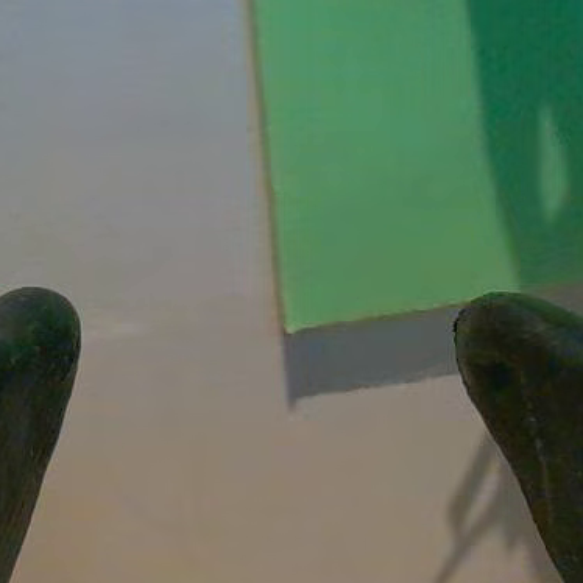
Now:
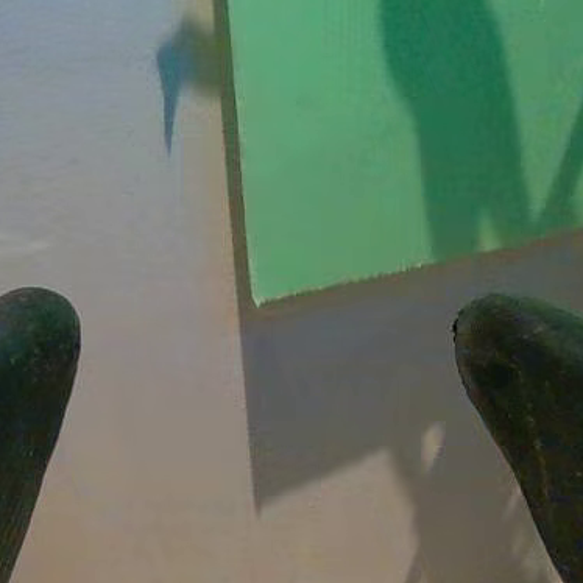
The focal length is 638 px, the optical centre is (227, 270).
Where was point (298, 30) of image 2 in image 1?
[352, 90]
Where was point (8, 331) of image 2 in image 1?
on the gripper
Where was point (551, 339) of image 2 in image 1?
on the gripper
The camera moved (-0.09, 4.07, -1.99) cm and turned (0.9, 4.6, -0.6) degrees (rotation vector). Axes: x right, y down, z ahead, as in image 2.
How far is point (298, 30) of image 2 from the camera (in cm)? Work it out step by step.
In image 1: (352, 90)
Lens distortion: small
With the camera's turn undone = (352, 90) rotated by (-0.9, -4.6, 0.6) degrees = (301, 104)
Parallax in y = 104 − 30 = 74 px
Pixels from centre = 104 − 270 = -166 px
Depth = (focal length × move down − pixels from centre × move ahead) / parallax = (638 × 4.07 − (-166) × (-1.99)) / 74 = (2596.66 − 330.34) / 74 = 2266.32 / 74 = 30.6 cm
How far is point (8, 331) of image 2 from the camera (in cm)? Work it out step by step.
In image 1: it moves with the camera, so can't triangulate
Depth by eye ≈ 8.1 cm
